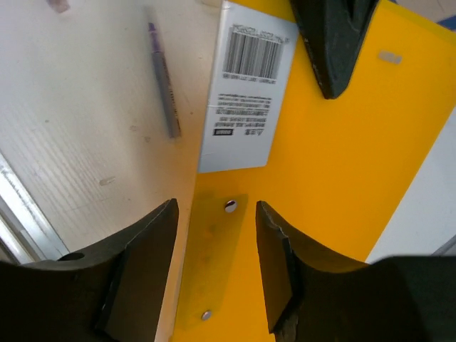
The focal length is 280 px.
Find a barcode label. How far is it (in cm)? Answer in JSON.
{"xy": [251, 56], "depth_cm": 12.3}
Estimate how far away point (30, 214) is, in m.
0.232
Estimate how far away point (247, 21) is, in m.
0.114
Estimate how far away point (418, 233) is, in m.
0.398
